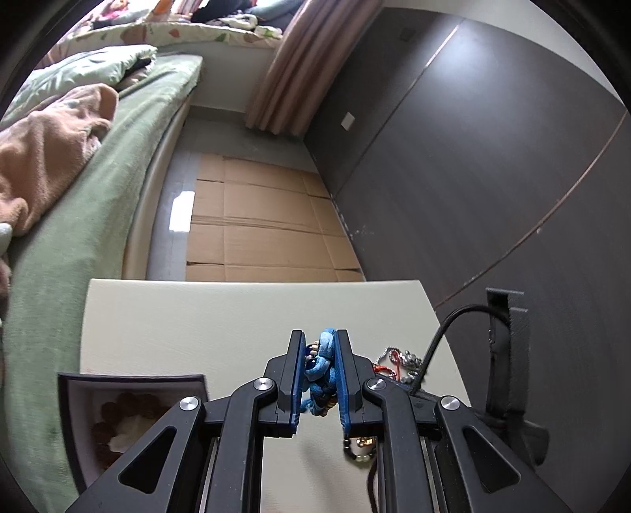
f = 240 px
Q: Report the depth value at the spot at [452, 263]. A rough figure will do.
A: 0.66 m
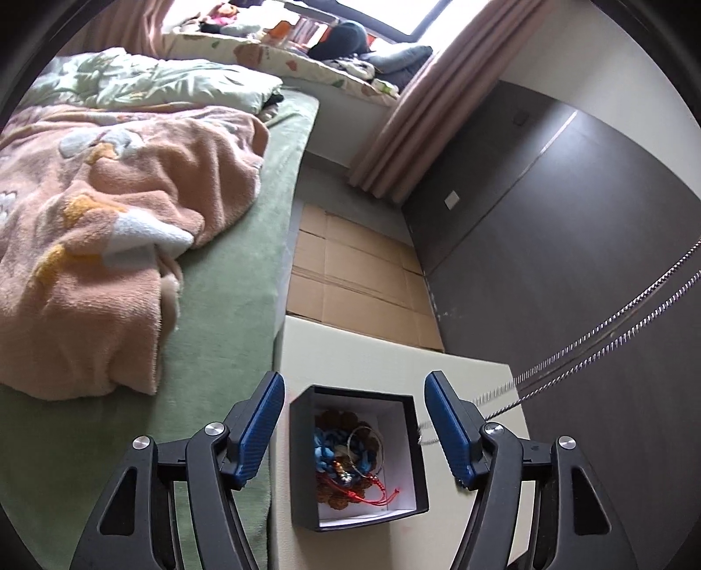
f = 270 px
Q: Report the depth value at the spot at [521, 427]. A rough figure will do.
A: 0.38 m
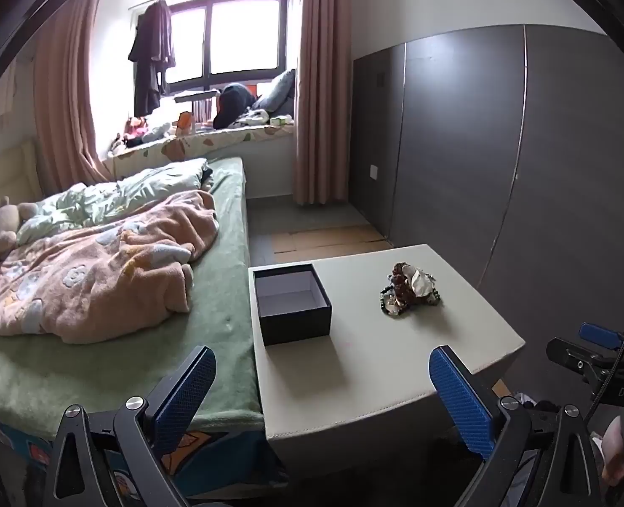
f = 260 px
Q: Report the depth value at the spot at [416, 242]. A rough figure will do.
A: 1.23 m
